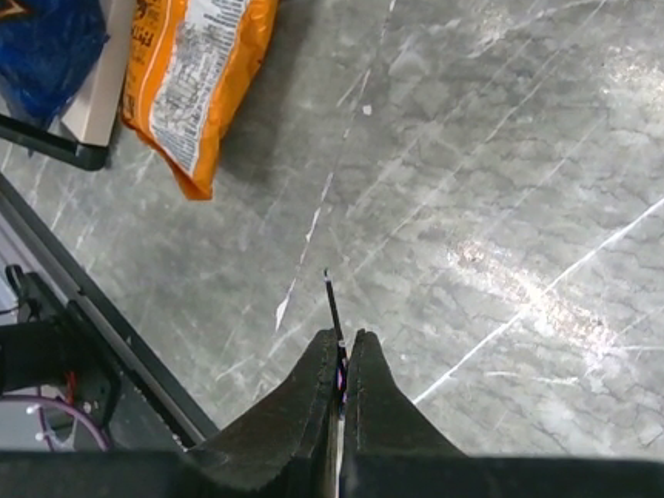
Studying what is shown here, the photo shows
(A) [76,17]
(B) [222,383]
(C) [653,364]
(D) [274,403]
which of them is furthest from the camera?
(A) [76,17]

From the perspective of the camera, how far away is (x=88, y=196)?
57.1 centimetres

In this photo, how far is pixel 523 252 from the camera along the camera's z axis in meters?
0.277

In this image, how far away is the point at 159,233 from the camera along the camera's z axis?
48.9cm

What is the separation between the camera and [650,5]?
23.5 centimetres

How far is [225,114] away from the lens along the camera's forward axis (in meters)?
0.366

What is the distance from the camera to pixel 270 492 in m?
0.045

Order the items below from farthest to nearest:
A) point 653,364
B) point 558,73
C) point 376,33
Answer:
point 376,33, point 558,73, point 653,364

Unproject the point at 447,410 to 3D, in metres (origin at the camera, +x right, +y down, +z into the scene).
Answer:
(0.060, 0.084, 0.308)

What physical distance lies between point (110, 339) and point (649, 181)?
475 millimetres

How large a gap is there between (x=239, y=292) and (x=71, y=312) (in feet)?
0.841

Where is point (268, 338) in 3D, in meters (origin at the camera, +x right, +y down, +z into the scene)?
(-0.042, 0.059, 0.403)

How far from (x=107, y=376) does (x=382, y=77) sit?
0.372 metres

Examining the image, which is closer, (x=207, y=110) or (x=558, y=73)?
(x=558, y=73)

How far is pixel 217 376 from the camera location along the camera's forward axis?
17.49 inches

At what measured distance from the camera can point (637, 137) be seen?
241 millimetres

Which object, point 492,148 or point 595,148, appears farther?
point 492,148

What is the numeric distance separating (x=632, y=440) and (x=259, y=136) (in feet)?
0.917

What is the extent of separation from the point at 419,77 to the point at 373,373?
0.765 feet

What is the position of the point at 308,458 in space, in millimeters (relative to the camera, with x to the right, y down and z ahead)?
(-3, 26, 75)

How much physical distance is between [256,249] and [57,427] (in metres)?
0.367

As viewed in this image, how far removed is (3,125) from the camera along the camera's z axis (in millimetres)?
521
